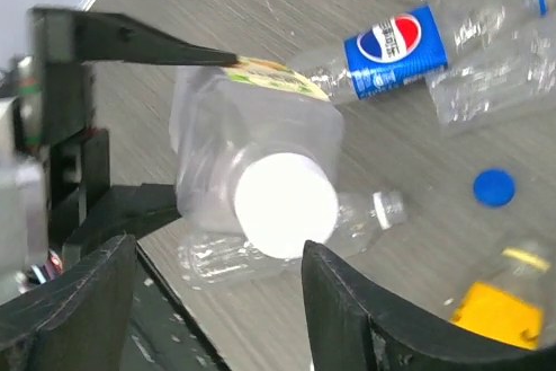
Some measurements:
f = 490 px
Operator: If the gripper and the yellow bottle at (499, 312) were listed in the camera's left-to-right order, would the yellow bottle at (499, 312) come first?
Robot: No.
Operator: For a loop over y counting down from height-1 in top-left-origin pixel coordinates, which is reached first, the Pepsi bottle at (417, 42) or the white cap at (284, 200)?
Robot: The white cap.
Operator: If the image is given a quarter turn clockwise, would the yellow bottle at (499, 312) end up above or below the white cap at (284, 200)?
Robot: Below.
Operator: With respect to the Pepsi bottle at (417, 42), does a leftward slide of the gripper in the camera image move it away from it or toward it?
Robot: Away from it.
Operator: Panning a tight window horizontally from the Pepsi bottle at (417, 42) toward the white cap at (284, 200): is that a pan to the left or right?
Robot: Left.
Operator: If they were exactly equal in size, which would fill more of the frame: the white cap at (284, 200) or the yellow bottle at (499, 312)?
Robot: The white cap.
